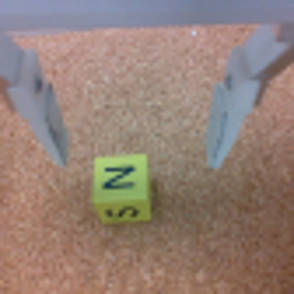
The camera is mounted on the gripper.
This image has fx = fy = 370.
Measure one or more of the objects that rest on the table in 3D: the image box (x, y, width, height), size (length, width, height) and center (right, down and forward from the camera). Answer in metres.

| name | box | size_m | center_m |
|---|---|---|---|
| yellow letter cube | [94, 154, 56, 70] | [0.036, 0.033, 0.036] | [-0.015, 0.030, 0.247] |

